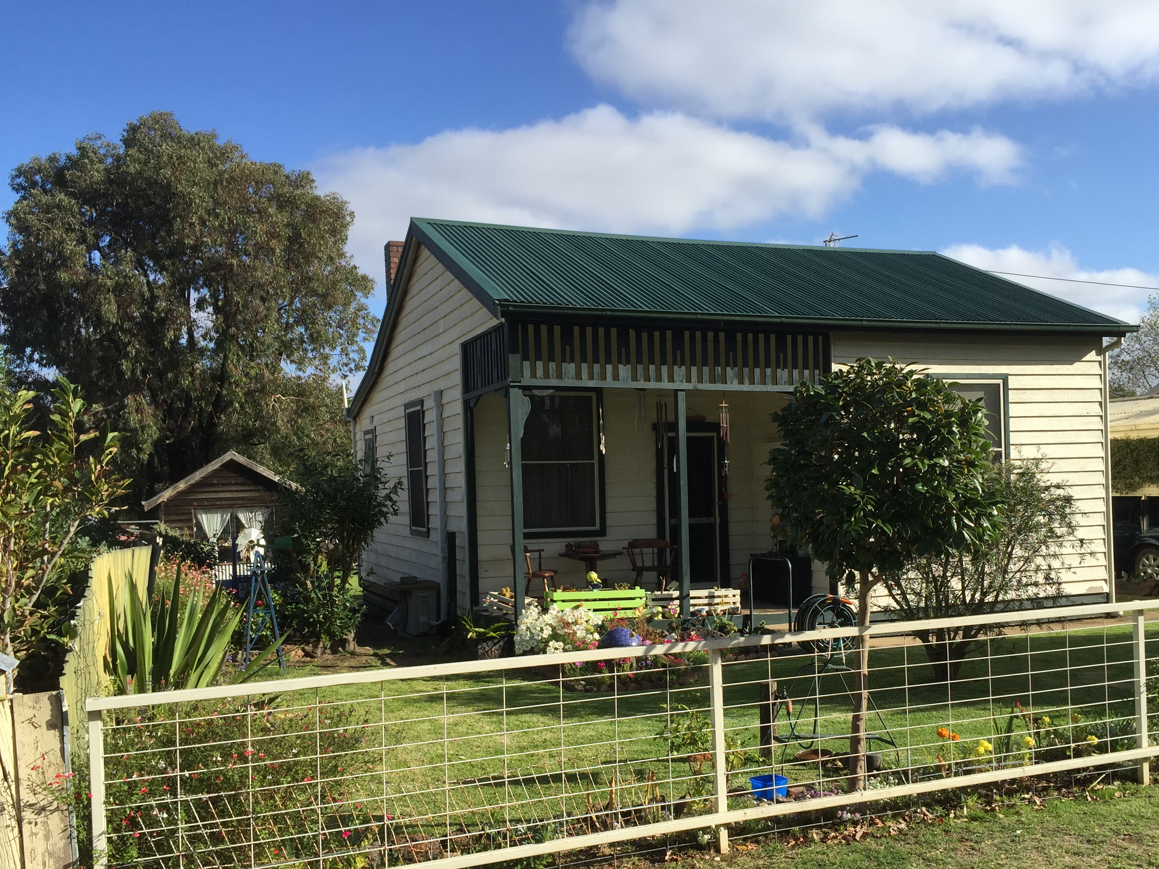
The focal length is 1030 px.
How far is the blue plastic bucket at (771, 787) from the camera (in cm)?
580.1
